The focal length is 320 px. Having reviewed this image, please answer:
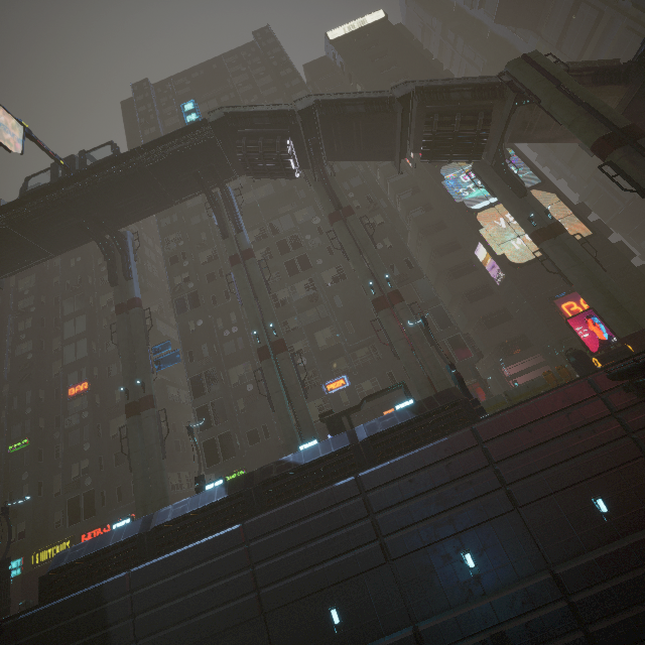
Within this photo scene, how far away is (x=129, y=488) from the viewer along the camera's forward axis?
28.5 metres

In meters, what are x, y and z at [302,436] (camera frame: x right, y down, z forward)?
(-1.27, 7.39, 20.83)

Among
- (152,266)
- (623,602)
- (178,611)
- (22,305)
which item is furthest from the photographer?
(152,266)

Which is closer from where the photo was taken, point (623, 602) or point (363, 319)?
point (623, 602)

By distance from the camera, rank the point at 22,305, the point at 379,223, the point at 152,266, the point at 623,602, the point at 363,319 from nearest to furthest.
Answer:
the point at 623,602, the point at 363,319, the point at 379,223, the point at 22,305, the point at 152,266

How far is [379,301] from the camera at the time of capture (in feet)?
77.2

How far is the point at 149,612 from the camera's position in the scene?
14.9 m

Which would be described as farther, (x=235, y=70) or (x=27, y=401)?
(x=235, y=70)

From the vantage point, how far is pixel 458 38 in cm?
6216

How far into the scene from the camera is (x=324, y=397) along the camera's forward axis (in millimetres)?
28609

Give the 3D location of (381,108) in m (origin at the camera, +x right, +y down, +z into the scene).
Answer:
(4.18, -15.19, 22.88)

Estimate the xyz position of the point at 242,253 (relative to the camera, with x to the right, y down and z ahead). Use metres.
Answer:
(-6.81, -5.87, 27.42)

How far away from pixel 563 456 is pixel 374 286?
14.7 metres

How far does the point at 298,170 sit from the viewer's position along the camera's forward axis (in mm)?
27406

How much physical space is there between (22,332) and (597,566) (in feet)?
165

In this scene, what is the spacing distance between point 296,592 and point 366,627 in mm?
3163

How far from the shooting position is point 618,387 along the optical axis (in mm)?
15219

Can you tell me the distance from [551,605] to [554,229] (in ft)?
72.8

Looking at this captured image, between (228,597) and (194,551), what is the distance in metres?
2.54

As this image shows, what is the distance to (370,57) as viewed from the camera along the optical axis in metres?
44.8

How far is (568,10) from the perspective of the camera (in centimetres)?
4450

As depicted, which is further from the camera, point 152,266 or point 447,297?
point 152,266

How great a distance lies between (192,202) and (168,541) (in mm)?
37147
